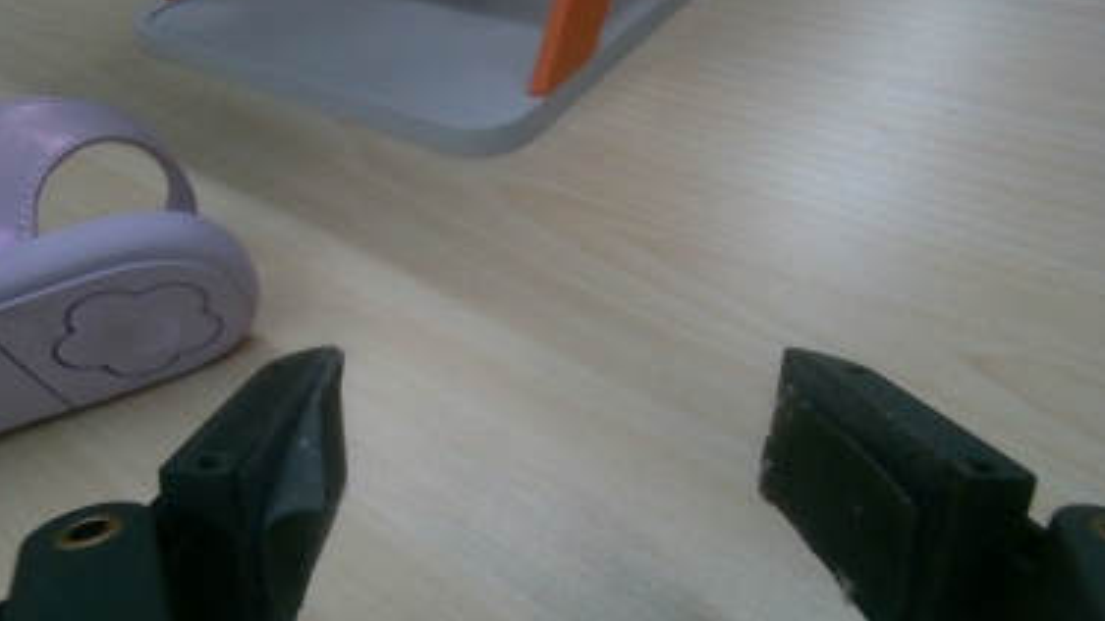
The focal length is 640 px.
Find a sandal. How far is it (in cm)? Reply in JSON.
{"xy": [39, 322], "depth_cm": 13.9}
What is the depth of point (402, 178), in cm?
23.0
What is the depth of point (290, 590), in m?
0.074
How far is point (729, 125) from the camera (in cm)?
23.5
